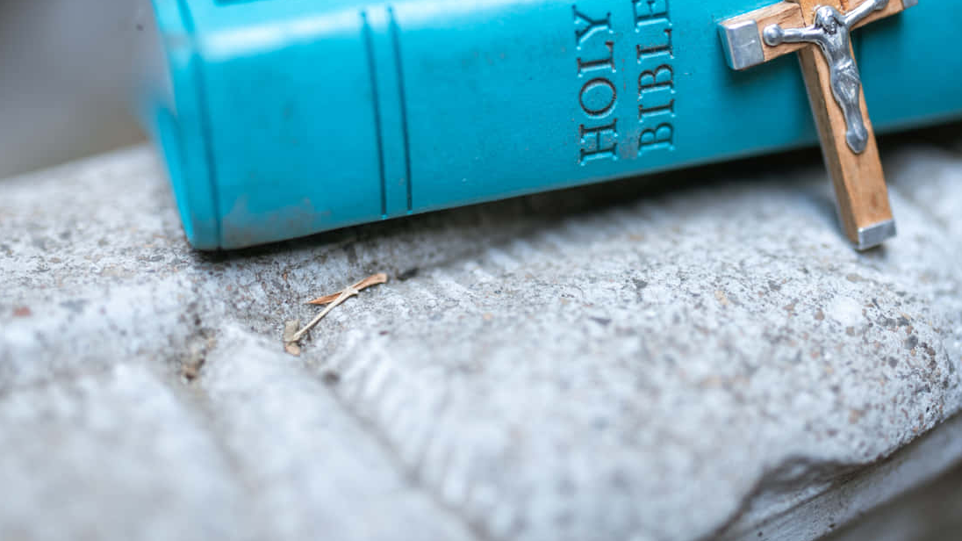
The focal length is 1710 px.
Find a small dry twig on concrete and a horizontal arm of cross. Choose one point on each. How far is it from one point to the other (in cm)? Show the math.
Small dry twig on concrete: pixel (327, 306), depth ≈ 22.2 cm
Horizontal arm of cross: pixel (794, 17), depth ≈ 22.3 cm
Difference across the image ≈ 7.2 cm
Depth difference = 22.3 − 22.2 = 0.1 cm
Distance = √(difference across the image² + depth difference²) = √(7.2² + 0.1²) = 7.2 cm
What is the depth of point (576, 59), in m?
0.218
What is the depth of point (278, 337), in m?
0.218
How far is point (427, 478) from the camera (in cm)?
19.6
